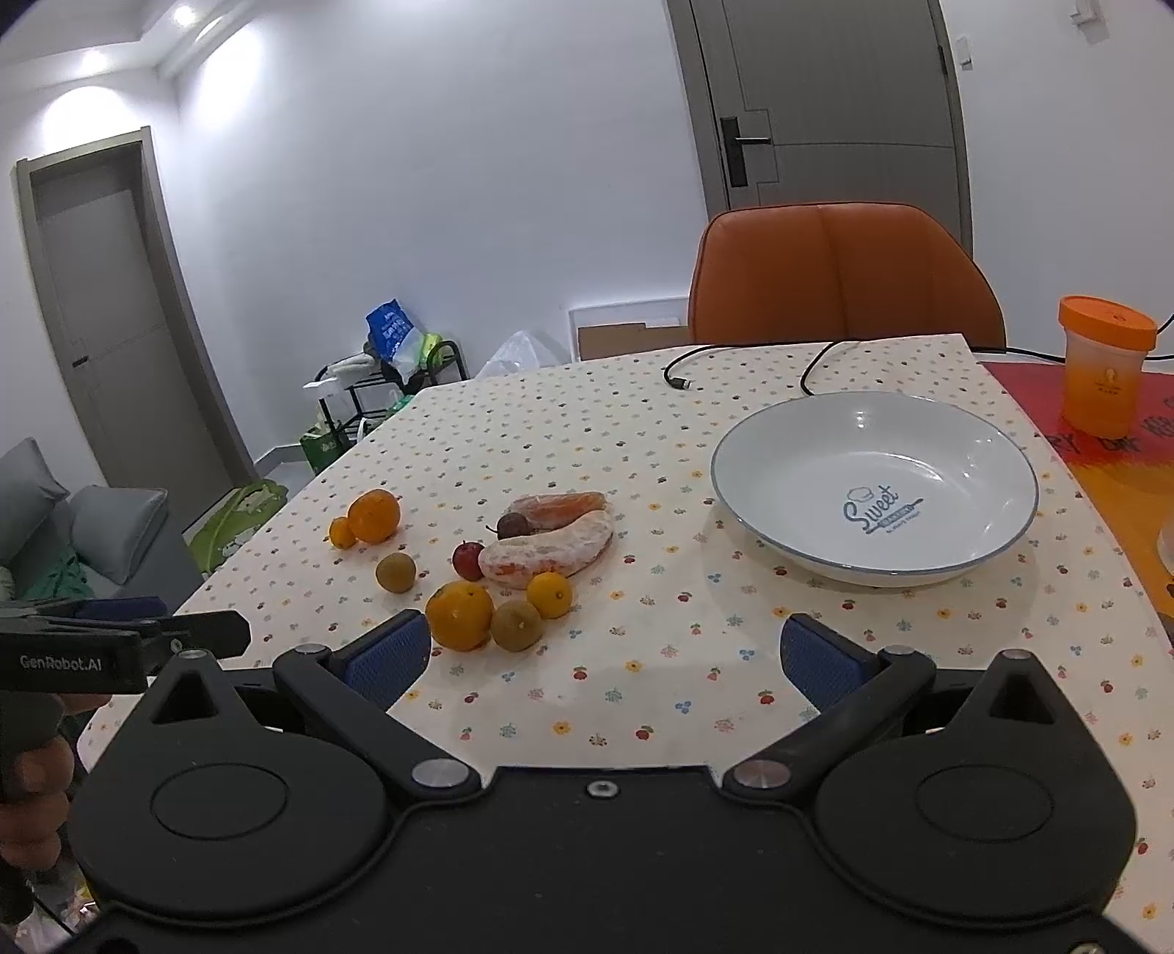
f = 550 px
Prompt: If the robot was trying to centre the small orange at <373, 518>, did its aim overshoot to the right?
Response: yes

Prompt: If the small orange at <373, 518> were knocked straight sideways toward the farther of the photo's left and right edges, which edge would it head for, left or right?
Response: right

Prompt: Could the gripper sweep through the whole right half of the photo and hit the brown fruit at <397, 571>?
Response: no

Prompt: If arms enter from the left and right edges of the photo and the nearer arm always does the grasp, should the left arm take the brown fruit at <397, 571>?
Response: yes

